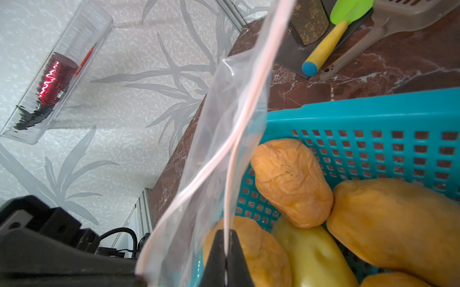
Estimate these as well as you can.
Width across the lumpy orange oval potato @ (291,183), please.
5.8 centimetres
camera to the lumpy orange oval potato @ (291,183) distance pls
14.3 centimetres
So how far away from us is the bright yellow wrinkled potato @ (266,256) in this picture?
12.4 centimetres
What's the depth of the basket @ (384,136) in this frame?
11.7 centimetres
